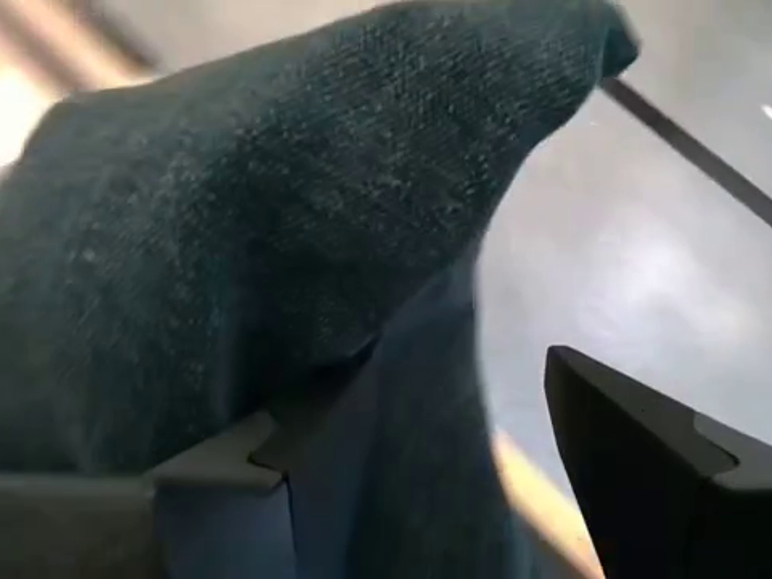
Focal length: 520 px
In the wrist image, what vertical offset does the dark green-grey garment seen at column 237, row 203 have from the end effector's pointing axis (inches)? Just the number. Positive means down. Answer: -1.5
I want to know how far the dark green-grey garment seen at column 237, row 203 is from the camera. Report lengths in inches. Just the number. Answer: 3.3
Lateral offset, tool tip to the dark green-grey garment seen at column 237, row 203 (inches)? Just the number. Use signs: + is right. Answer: -1.5
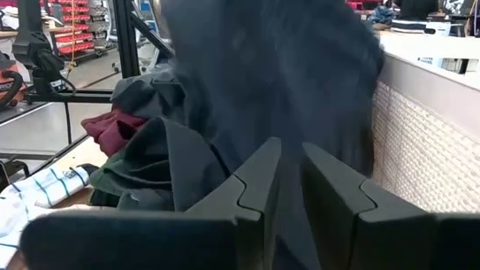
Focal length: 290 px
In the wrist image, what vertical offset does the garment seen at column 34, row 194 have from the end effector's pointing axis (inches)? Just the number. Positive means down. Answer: +6.3
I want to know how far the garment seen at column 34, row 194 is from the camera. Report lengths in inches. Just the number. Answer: 13.6
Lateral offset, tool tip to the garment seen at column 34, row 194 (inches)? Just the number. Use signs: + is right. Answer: -11.1
